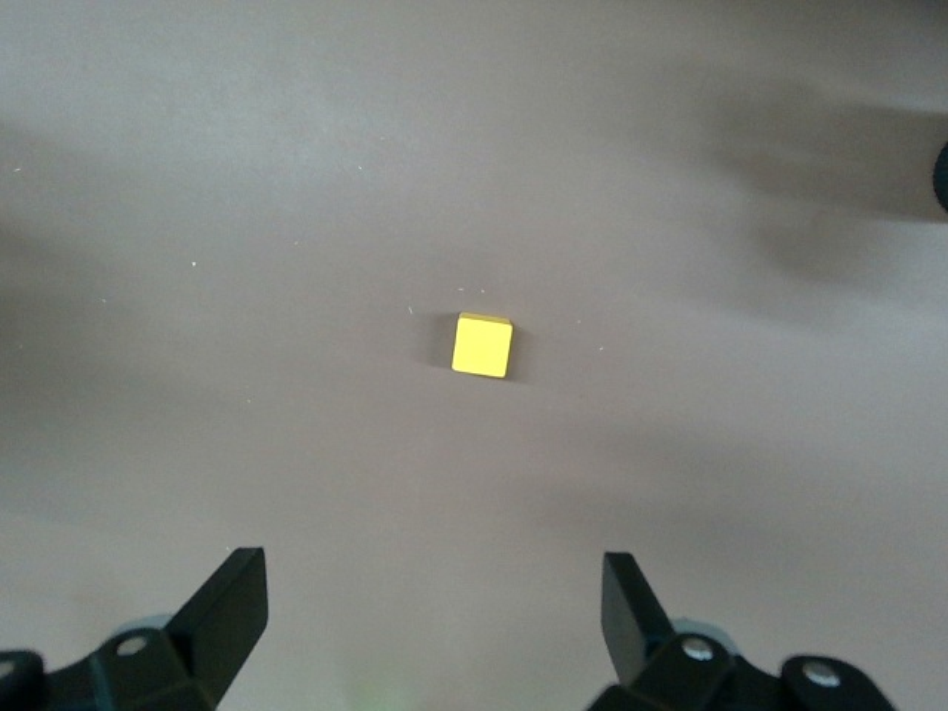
Prompt: Determine the physical width of the yellow block at (x=482, y=344). Answer in m.
Response: About 0.048 metres

